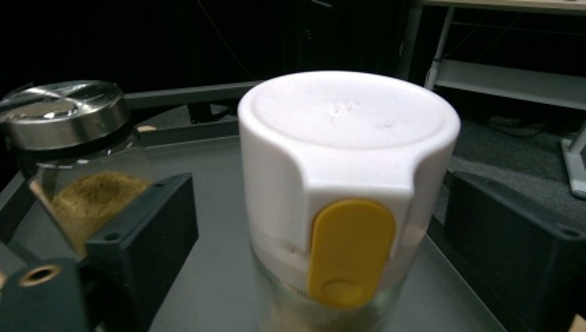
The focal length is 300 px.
The camera sees the spot at (528, 123) at a depth of 214.9 cm.
The camera sees the spot at (530, 93) at a depth of 184.4 cm.
Along the camera's viewing axis, the spot at (563, 134) is 207.0 cm out.
